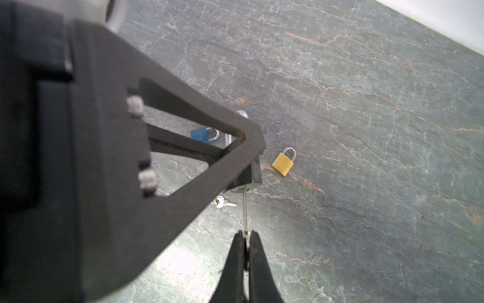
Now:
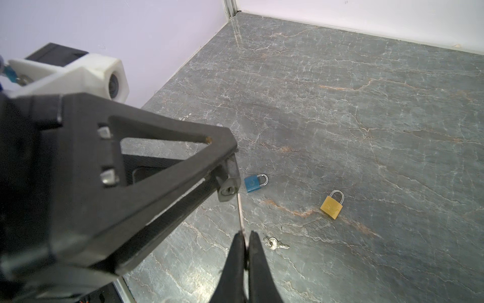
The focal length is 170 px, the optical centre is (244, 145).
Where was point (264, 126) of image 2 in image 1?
[219, 71]
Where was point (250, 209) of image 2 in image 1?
[197, 166]
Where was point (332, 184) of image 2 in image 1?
[286, 141]
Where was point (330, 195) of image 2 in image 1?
[283, 153]
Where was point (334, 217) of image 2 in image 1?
[284, 173]
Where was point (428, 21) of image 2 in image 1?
out of view
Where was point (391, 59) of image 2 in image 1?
[358, 16]
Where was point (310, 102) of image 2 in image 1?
[274, 50]
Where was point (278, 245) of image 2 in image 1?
[225, 203]
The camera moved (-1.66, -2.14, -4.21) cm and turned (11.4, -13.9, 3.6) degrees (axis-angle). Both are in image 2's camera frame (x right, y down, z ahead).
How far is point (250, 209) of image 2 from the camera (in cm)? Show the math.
In image 1: (197, 166)
Lens distortion: small
Without the rotation = (197, 166) rotated by (-11.4, 13.9, -3.6) degrees = (241, 202)
Shift in x = 241 - 250 = -9 px, too small to triangulate
Depth by eye ≈ 29.7 cm
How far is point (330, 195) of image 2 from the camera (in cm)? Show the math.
In image 1: (283, 153)
Lens distortion: small
Without the rotation = (283, 153) rotated by (-11.4, 13.9, -3.6) degrees = (334, 186)
Shift in y = 186 - 195 = -9 px, too small to triangulate
Depth by eye ≈ 27.3 cm
